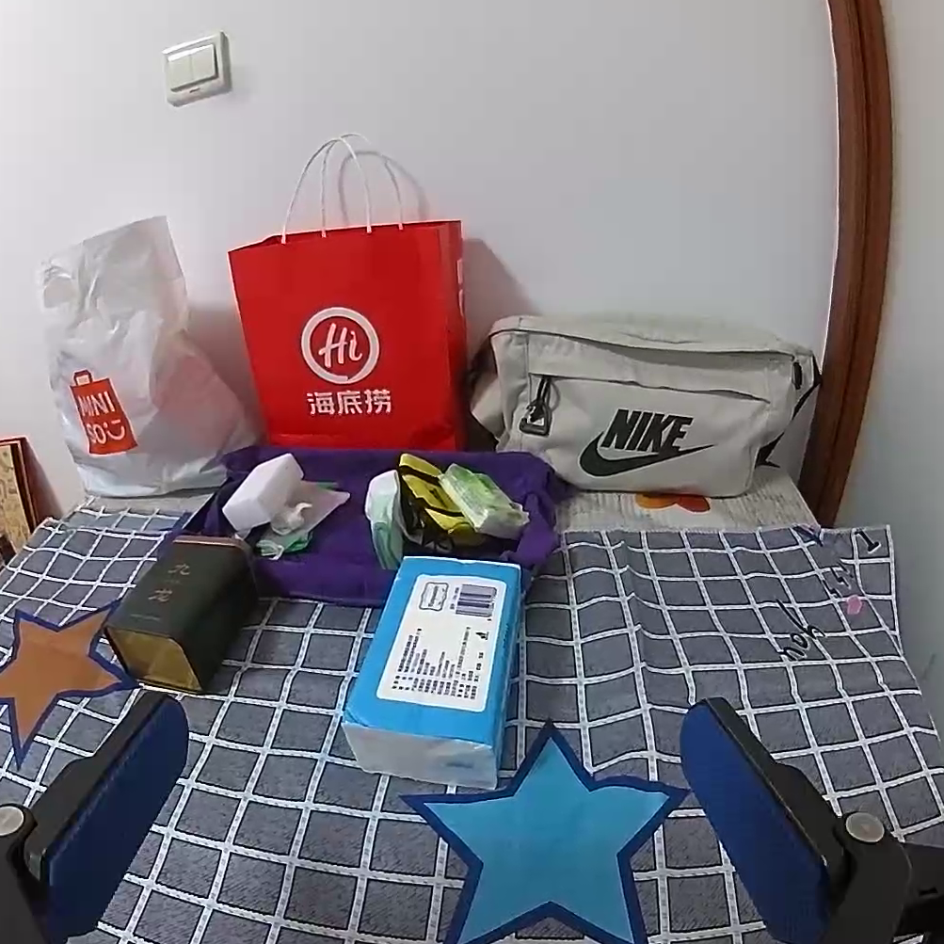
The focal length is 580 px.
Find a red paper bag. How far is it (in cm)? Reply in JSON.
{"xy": [353, 323], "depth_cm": 57.1}
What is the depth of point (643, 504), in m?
0.589
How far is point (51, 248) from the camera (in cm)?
65.5
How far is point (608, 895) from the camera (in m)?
0.264
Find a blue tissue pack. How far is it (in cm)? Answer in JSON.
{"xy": [425, 705], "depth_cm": 32.5}
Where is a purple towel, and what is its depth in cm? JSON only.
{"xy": [337, 568], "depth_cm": 47.0}
